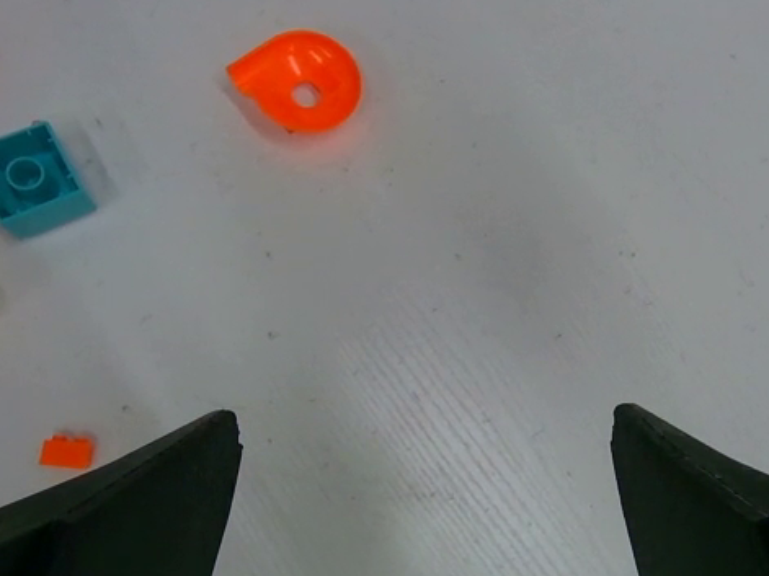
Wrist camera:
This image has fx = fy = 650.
Question: Pushing the tiny orange block at (x=61, y=452) from its right side in the image, would it travel toward the edge or the middle of the photo?
Answer: the edge

Question: Rotating the picture 90 degrees counterclockwise, which would sit farther right, the tiny orange block at (x=61, y=452) or the orange round lego at (x=301, y=77)?
Answer: the tiny orange block

Question: Suppose the camera faces due south. Is the tiny orange block at (x=61, y=452) on the west or east side of the orange round lego at (x=301, y=77)?
Answer: east

